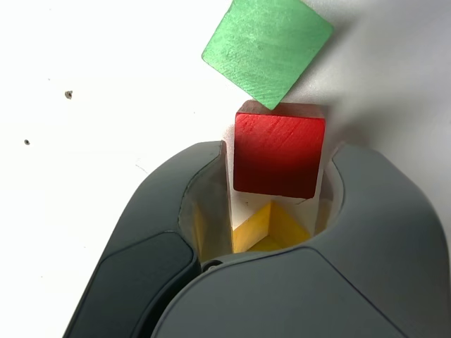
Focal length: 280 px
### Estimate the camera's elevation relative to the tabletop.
16.4 cm

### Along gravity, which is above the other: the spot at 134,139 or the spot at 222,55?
the spot at 222,55

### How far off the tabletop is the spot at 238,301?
12.3 cm

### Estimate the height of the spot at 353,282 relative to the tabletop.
11.6 cm

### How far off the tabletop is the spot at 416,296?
11.8 cm

